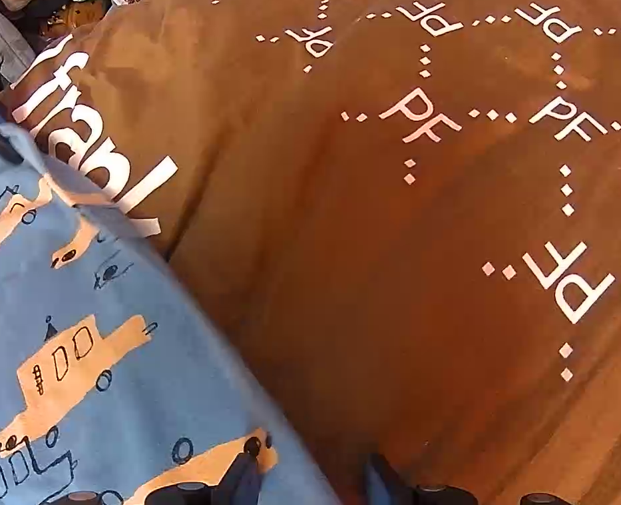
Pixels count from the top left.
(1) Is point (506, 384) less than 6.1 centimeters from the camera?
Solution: no
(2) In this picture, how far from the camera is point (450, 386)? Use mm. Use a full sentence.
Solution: Measured from the camera, point (450, 386) is 156 millimeters away.
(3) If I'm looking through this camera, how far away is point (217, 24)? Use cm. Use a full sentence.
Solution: Measured from the camera, point (217, 24) is 28.6 centimeters away.
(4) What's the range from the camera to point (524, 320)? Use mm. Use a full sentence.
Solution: The depth of point (524, 320) is 160 millimeters.
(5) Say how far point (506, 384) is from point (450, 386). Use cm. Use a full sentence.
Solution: The estimated distance from point (450, 386) to point (506, 384) is 1.9 centimeters.
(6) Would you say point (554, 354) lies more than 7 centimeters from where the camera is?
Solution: yes
